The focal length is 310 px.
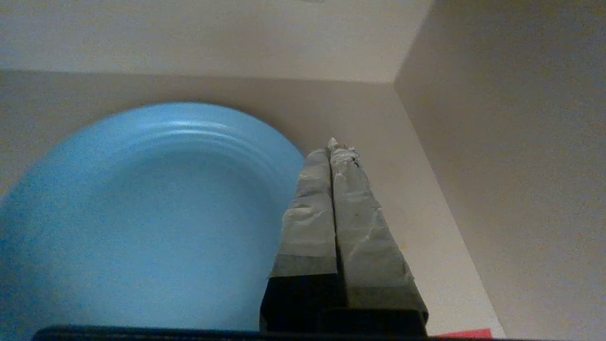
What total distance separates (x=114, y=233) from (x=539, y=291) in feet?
0.90

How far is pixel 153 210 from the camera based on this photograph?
222 millimetres

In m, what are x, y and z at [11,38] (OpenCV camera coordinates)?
(-0.256, -0.117, 0.261)

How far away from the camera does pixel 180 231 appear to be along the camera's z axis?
0.708 ft

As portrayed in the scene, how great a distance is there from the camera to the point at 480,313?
20.9cm

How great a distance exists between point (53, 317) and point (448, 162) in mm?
293

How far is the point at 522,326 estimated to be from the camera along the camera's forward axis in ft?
0.62

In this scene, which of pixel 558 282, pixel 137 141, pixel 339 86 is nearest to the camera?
pixel 558 282

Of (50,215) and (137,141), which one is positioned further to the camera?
(137,141)

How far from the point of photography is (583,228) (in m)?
0.15

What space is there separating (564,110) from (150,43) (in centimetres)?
32.2

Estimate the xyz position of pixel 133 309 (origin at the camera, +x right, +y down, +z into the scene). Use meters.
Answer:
(-0.104, 0.084, 0.182)

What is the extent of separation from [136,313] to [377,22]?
31.1 cm

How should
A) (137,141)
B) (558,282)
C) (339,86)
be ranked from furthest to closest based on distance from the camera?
1. (339,86)
2. (137,141)
3. (558,282)

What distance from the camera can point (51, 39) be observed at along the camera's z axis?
266 mm

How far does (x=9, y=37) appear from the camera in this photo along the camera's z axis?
261 millimetres

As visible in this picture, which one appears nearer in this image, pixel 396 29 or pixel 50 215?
pixel 50 215

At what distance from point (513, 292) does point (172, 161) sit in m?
0.26

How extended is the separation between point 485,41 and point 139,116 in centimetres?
27.4

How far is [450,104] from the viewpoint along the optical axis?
25.8 cm

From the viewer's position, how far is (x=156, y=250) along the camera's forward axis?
20.6 cm

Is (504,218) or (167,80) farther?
(167,80)

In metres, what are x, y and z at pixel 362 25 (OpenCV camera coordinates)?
(0.058, -0.144, 0.296)
